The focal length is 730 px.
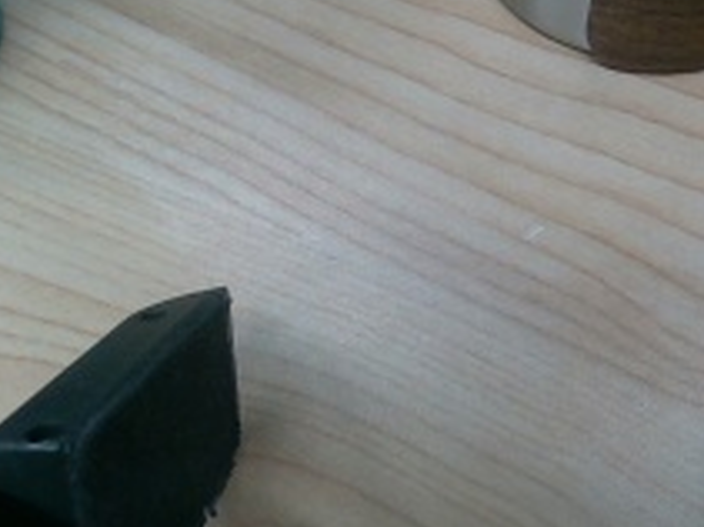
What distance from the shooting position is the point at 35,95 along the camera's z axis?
0.143 m

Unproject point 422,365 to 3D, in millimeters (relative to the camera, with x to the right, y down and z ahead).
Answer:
(10, 15, 104)

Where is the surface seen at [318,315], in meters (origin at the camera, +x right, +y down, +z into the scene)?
(-0.005, 0.008, 0.111)

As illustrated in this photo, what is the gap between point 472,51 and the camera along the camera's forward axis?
135 millimetres

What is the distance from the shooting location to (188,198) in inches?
4.93

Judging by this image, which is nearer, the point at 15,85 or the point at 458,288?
the point at 458,288

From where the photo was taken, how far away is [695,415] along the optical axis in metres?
0.094

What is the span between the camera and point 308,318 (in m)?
0.111

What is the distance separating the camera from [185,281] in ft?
0.384

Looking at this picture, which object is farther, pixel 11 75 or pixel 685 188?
pixel 11 75

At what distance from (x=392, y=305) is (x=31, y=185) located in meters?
0.066

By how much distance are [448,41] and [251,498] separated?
0.290ft

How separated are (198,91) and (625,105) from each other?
0.251 feet

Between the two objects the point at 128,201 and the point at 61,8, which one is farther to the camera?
the point at 61,8

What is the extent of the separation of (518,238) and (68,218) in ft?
0.241

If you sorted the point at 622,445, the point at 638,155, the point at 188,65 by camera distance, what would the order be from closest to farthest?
1. the point at 622,445
2. the point at 638,155
3. the point at 188,65

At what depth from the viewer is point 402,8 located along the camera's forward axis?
0.143 metres

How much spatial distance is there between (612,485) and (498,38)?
8.5 cm

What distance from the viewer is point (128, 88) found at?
14.0cm

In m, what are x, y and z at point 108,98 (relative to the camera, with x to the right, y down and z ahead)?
(-0.043, -0.030, 0.140)

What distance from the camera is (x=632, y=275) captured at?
0.107m

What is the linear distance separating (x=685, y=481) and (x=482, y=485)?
0.027 metres

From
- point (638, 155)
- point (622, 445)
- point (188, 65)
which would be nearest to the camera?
point (622, 445)
